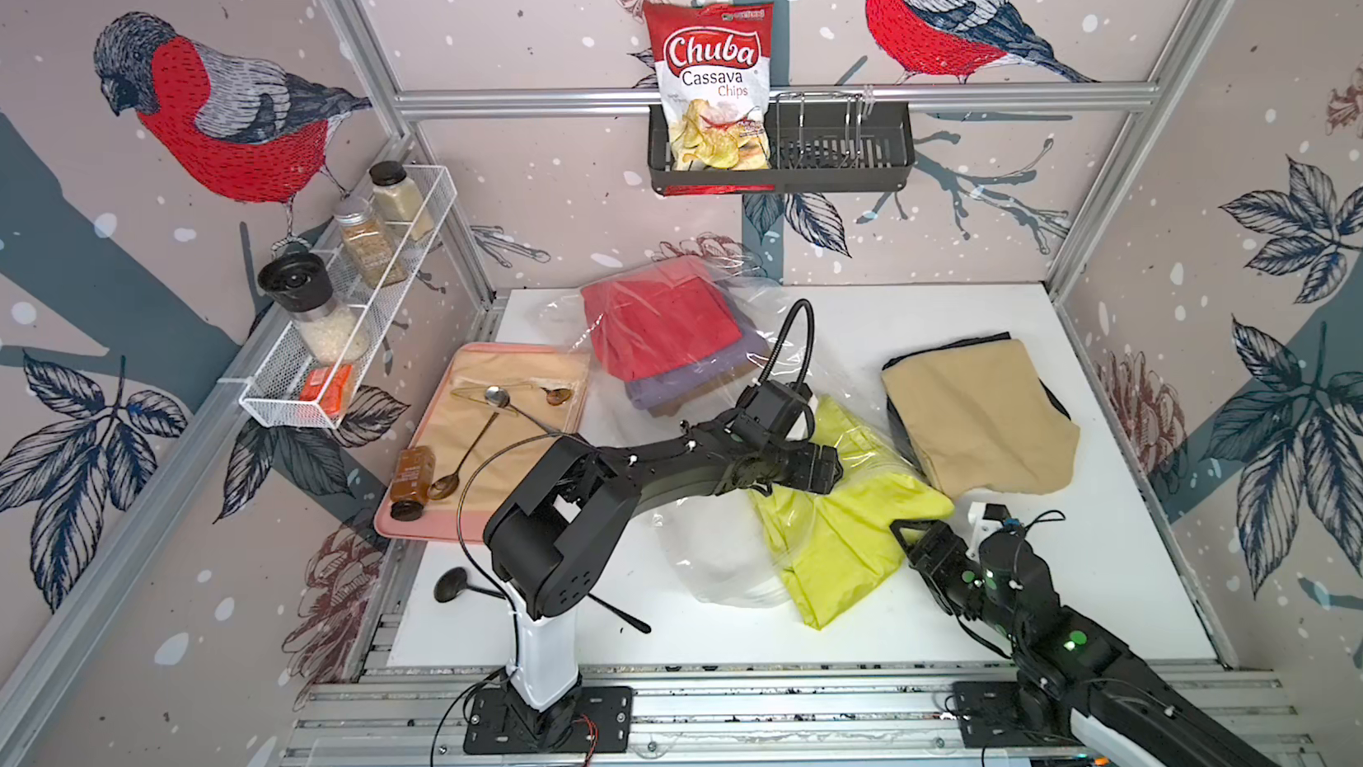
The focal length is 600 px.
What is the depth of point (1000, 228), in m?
1.197
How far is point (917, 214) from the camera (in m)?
1.183
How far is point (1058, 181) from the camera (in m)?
1.131
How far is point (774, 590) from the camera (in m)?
0.848
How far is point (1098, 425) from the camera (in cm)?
102.8
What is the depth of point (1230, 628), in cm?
85.4
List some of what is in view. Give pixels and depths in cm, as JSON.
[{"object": "black trousers", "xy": [1059, 404], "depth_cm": 98.9}, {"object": "clear acrylic spice shelf", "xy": [306, 371], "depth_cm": 71.4}, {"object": "black lid spice jar", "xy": [297, 280], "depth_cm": 64.9}, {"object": "brown spice jar", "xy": [369, 246], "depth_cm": 75.5}, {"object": "red Chuba cassava chips bag", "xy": [713, 60], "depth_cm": 83.0}, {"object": "small red packet", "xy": [328, 386], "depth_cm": 65.4}]
